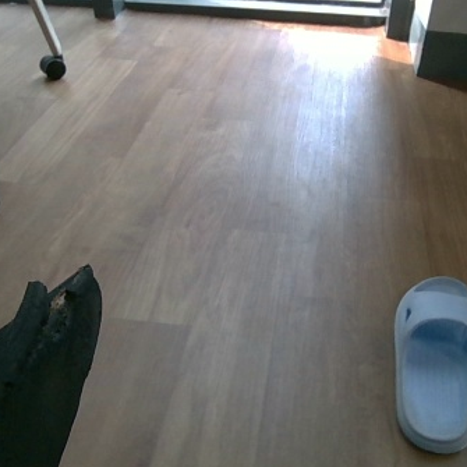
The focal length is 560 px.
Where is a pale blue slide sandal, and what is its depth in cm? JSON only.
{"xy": [437, 343], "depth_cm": 65.6}
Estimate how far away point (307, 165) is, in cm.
101.4
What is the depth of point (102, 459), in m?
0.574
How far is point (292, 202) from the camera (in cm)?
92.0
